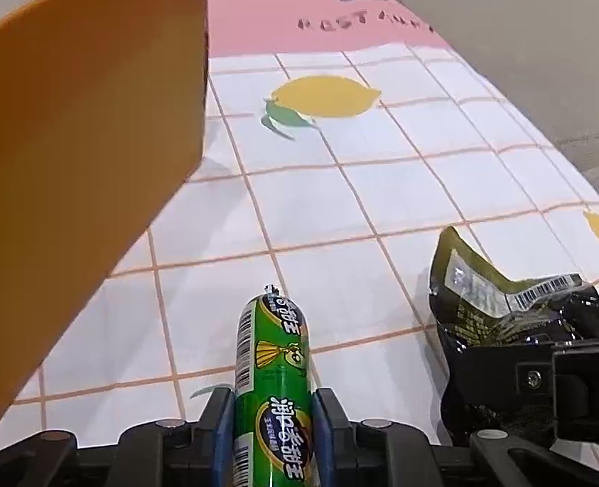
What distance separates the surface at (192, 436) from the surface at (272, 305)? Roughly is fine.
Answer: About 7 cm.
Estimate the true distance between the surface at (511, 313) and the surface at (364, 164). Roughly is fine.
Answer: About 11 cm.
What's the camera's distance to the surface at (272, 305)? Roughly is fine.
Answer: About 17 cm.
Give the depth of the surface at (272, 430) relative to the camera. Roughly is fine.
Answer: About 13 cm.
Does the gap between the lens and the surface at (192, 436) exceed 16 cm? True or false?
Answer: False.
